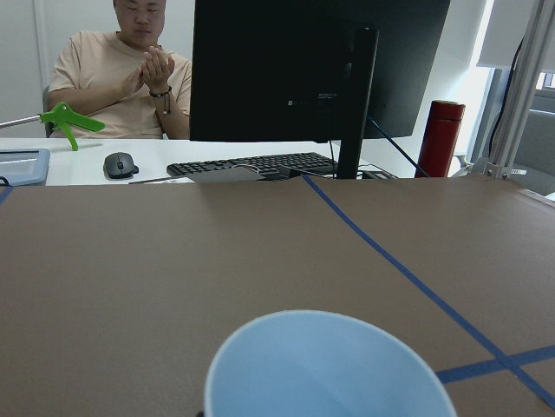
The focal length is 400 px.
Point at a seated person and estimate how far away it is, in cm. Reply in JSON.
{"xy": [122, 78], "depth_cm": 136.0}
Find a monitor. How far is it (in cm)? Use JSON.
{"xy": [312, 70], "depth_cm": 70.7}
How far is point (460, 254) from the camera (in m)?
0.443
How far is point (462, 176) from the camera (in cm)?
73.9
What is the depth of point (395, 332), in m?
0.307
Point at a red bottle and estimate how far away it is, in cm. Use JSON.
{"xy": [440, 140], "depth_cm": 78.0}
